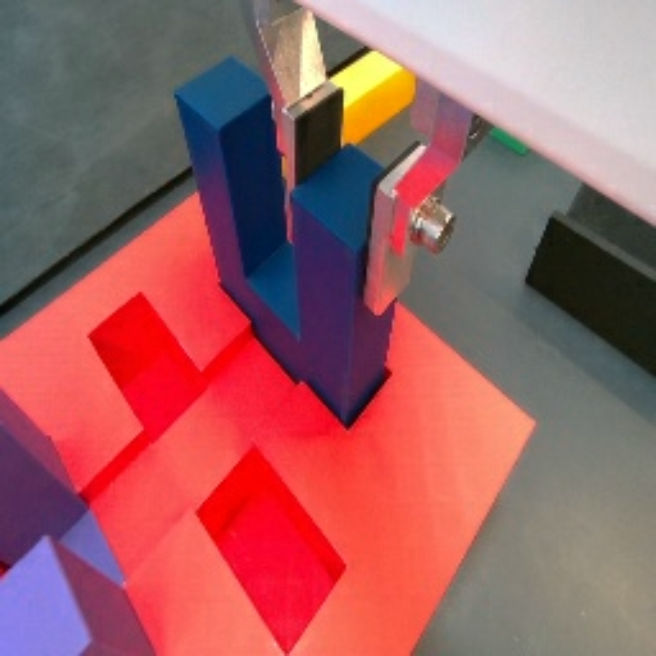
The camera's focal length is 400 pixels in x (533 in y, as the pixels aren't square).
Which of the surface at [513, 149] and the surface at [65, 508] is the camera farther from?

The surface at [513, 149].

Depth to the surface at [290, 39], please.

Approx. 12.5 cm.

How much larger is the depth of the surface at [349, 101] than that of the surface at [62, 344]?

Approx. 14.2 cm.

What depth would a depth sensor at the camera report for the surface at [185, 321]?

Approx. 22.3 cm.

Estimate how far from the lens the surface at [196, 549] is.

Approx. 16.7 cm.

